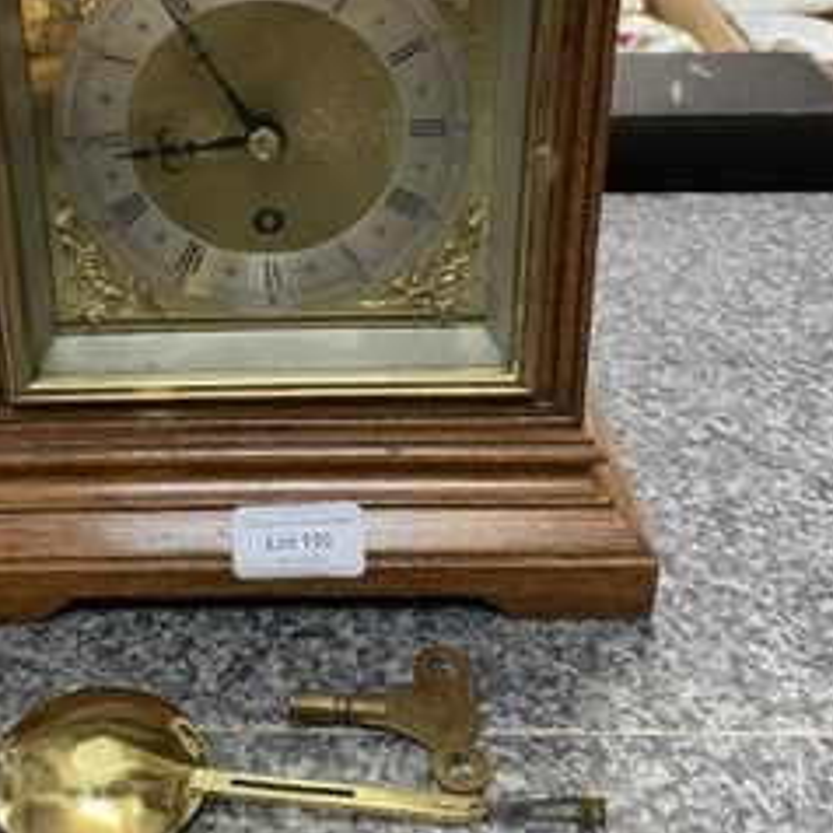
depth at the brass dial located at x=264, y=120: 59.5cm.
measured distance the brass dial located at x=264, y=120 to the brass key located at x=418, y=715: 17.9cm.
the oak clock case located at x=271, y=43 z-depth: 58.8cm.
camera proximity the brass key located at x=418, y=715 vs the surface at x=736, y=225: The brass key located at x=418, y=715.
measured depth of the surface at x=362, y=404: 60.9cm.
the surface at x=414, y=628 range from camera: 61.4cm.
